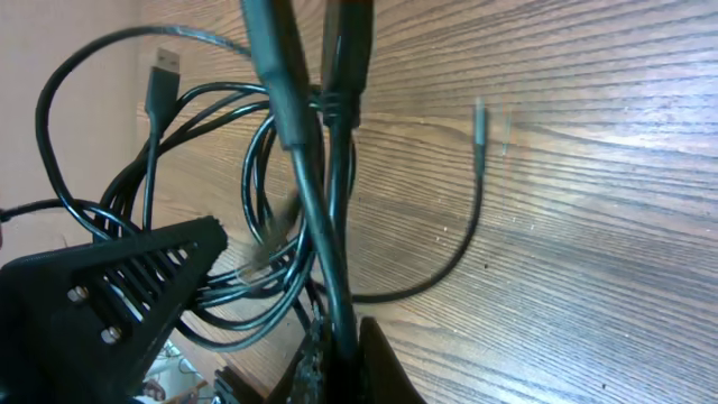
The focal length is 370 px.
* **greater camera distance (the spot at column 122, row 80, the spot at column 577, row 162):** the spot at column 122, row 80
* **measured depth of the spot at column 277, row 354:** 0.44 m
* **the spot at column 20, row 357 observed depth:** 0.13 m
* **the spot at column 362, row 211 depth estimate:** 0.34 m
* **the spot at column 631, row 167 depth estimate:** 0.21 m
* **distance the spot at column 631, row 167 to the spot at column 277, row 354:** 0.40 m
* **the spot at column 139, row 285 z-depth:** 0.16 m
